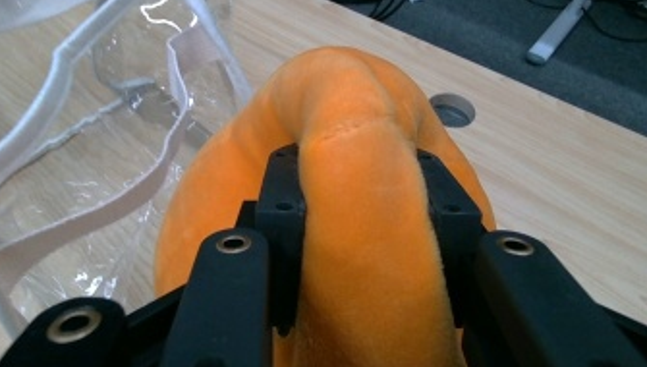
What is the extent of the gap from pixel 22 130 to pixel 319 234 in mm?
133

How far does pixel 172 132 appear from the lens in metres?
0.21

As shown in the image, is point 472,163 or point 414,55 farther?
point 414,55

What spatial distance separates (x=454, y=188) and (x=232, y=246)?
0.157 ft

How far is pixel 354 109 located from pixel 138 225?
0.31 meters

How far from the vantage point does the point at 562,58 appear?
144.3cm

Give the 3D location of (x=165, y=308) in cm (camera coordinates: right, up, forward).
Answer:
(-2.7, -2.1, 7.1)

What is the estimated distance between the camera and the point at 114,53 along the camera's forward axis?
1.439 feet

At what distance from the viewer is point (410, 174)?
0.272 ft

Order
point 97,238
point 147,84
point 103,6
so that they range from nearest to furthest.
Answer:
1. point 103,6
2. point 97,238
3. point 147,84

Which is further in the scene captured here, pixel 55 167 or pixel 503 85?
pixel 503 85

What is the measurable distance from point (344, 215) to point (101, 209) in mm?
143

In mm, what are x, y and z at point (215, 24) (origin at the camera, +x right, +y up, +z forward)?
(-62, 91, 235)

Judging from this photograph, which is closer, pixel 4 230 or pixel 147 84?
pixel 4 230

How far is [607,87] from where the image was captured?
136.5 centimetres

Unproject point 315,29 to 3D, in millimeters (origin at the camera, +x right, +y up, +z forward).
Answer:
(-10, 188, 507)

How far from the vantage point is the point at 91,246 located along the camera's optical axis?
33.8 centimetres

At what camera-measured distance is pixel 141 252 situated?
0.34 meters

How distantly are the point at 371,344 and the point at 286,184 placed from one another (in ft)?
0.12

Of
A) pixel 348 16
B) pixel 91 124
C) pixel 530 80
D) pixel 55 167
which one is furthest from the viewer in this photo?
pixel 530 80

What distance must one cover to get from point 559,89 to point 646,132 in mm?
269

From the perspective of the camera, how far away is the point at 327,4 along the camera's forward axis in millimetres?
537

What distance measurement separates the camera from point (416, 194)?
0.08m
